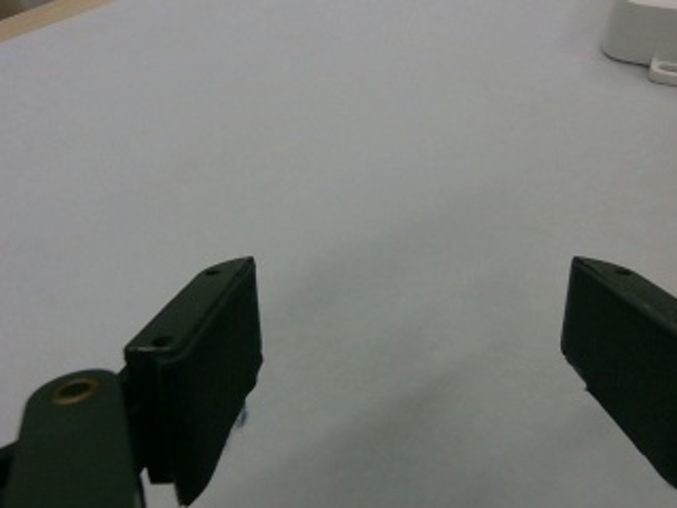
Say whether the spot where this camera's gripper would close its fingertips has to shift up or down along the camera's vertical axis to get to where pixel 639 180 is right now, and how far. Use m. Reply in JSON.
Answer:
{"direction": "up", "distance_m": 0.036}

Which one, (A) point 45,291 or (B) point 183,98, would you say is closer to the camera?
(A) point 45,291

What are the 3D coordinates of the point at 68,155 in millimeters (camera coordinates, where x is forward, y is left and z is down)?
(247, 138, -51)

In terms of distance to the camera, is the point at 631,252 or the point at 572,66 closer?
the point at 631,252

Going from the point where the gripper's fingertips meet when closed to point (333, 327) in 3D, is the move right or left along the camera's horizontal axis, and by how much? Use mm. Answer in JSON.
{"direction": "left", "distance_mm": 21}

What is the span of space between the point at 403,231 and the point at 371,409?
6.9 centimetres

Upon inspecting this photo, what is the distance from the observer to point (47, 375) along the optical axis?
17.6 cm

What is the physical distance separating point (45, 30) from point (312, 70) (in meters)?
0.212

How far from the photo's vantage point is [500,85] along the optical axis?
215 mm

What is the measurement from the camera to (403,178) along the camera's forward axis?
0.194 m

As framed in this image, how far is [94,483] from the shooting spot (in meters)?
0.051

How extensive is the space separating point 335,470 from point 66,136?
0.745 feet

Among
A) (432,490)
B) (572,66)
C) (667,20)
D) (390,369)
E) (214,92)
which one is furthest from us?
(214,92)

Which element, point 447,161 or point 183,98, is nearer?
point 447,161

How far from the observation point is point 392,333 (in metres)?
0.157

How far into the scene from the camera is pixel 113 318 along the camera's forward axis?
0.604ft

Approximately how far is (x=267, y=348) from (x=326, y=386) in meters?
0.026

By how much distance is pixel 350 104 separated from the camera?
0.750 ft

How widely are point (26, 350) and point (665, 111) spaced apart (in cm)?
27.7

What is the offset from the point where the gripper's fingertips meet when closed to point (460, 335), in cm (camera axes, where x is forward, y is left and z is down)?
(3.9, -2.2, 2.0)

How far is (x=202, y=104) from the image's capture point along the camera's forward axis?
9.90 inches

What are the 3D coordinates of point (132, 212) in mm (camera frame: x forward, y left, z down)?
(215, 92, -19)

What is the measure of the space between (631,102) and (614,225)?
7.0 centimetres

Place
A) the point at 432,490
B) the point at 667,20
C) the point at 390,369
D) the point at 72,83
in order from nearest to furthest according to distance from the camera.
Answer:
the point at 432,490, the point at 390,369, the point at 667,20, the point at 72,83

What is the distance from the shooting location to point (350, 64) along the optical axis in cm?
24.7

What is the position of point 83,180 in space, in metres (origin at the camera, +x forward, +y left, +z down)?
(0.234, 0.123, -0.036)

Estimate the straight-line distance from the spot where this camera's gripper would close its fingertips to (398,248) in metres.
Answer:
0.064
